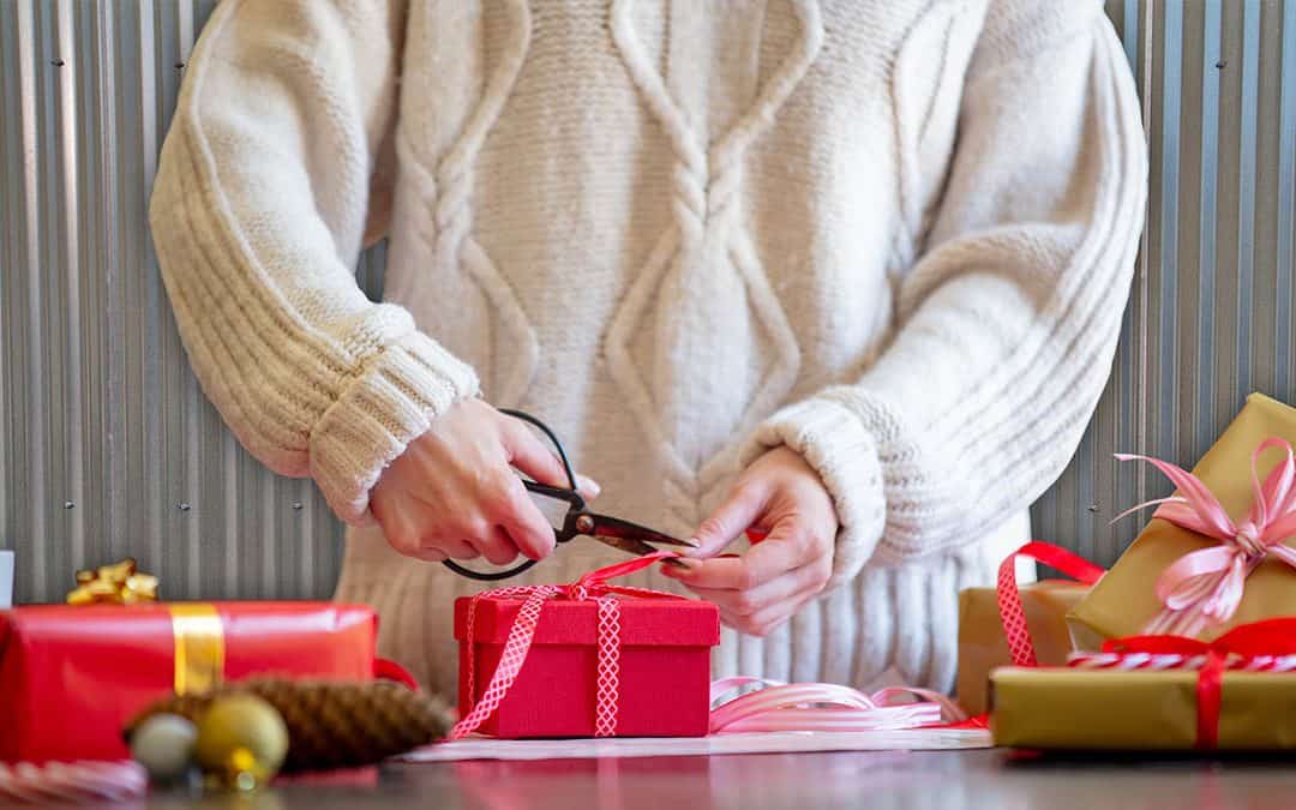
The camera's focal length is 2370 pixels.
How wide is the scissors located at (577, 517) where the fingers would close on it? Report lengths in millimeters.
Approximately 80 millimeters.
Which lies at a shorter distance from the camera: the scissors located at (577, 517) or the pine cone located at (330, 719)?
The pine cone is the nearer one.
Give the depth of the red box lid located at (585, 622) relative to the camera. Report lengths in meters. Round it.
The camera is 1.26 meters from the red box lid located at (585, 622).
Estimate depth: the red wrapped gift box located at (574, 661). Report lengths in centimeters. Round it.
Close to 126 centimeters.
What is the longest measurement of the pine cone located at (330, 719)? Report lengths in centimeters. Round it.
About 13 centimeters, I think.
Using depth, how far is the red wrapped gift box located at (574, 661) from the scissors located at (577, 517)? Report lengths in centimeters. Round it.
Just about 24 centimeters.
